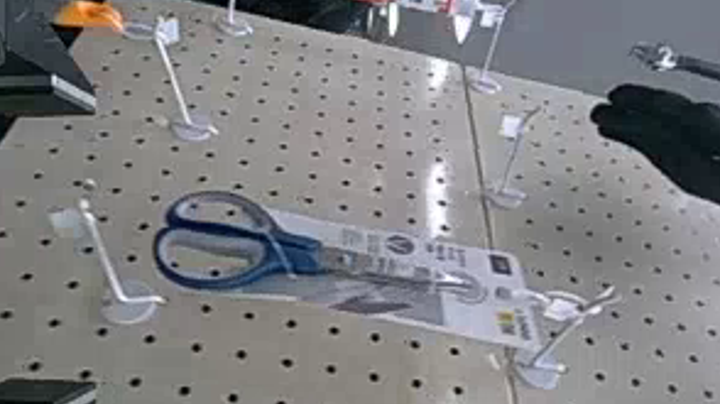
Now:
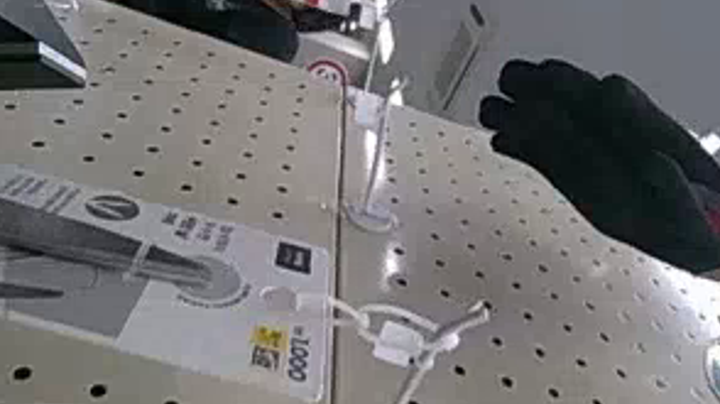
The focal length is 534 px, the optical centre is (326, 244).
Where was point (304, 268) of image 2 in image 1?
[508, 271]
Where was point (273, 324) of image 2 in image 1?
[504, 309]
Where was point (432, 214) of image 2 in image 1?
[548, 185]
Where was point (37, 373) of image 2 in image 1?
[340, 329]
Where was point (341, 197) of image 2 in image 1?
[482, 181]
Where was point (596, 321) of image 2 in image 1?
[681, 262]
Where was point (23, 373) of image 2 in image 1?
[330, 330]
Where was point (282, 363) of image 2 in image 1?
[517, 330]
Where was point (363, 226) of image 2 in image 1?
[501, 204]
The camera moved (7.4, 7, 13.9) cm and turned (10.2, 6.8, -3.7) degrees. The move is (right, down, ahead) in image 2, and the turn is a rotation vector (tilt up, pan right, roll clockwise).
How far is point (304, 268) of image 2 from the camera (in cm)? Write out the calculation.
Same point in image 1: (508, 271)
Lens distortion: small
Without the rotation = (508, 271) rotated by (-10.2, -6.8, 3.7) degrees = (438, 376)
Disparity in x = 438 - 304 = 134 px
Pixels from centre = 438 - 326 = 112 px
Depth = (focal length * move right - pixels from centre * move ahead) / disparity = (534 * 7.4 - 112 * 13.9) / 134 = (3951.6 - 1556.8) / 134 = 2394.8 / 134 = 17.9 cm
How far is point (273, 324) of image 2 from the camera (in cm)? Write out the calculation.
Same point in image 1: (504, 309)
Lens distortion: small
Without the rotation = (504, 309) rotated by (-10.2, -6.8, 3.7) degrees = (434, 415)
Disparity in x = 434 - 273 = 161 px
Pixels from centre = 434 - 326 = 108 px
Depth = (focal length * move right - pixels from centre * move ahead) / disparity = (534 * 7.4 - 108 * 13.9) / 161 = (3951.6 - 1501.2) / 161 = 2450.4 / 161 = 15.2 cm
